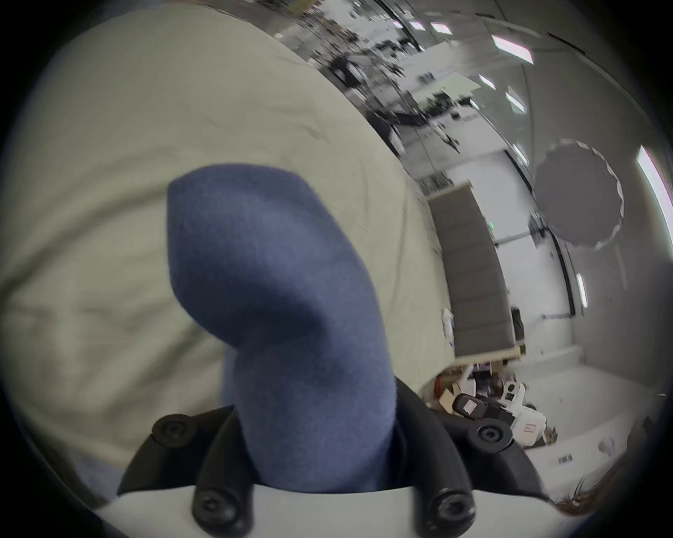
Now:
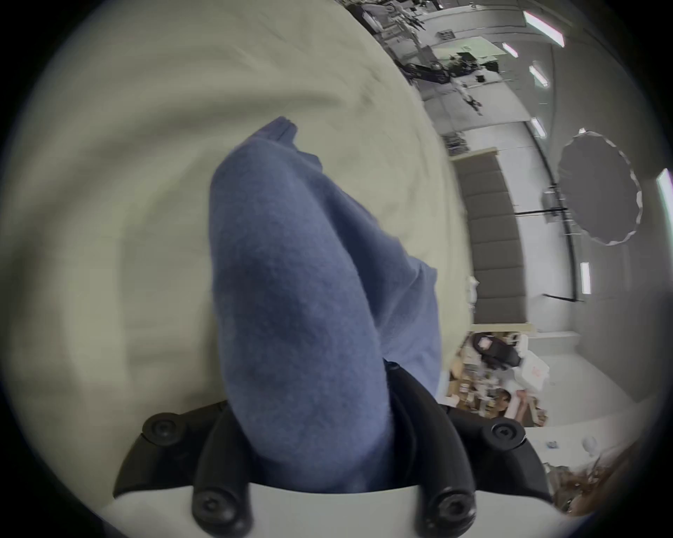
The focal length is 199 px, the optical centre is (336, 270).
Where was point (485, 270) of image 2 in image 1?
[465, 302]
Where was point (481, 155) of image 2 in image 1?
[457, 190]
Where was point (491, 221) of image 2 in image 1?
[468, 253]
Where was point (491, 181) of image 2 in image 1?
[465, 213]
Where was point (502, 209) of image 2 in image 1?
[478, 239]
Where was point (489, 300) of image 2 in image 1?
[471, 331]
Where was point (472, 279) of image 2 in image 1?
[448, 312]
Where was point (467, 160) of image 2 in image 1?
[442, 198]
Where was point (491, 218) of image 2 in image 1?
[467, 250]
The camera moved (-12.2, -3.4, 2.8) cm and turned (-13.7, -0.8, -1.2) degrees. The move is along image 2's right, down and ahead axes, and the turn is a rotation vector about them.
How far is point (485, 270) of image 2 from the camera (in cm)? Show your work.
In image 1: (465, 302)
Lens distortion: too large to triangulate
Depth by eye ~ 95.7 cm
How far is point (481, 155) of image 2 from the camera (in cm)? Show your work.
In image 1: (457, 190)
Lens distortion: too large to triangulate
Depth by eye ~ 98.7 cm
